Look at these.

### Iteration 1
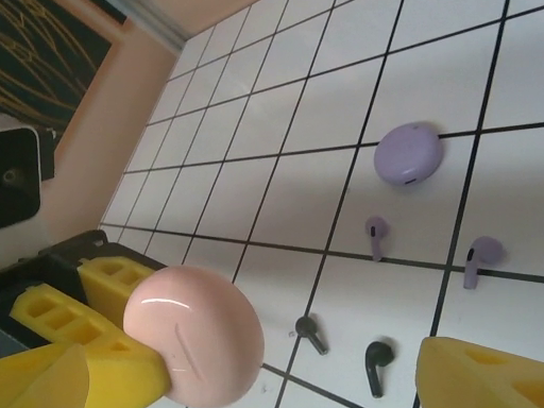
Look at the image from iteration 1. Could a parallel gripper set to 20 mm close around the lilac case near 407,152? no

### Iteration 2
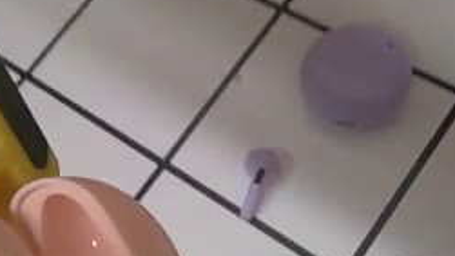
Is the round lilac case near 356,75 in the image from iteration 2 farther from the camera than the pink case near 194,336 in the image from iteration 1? yes

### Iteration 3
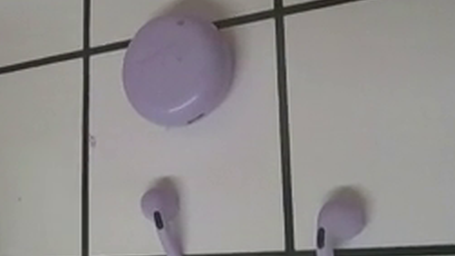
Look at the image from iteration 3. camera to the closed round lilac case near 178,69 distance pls 297 mm
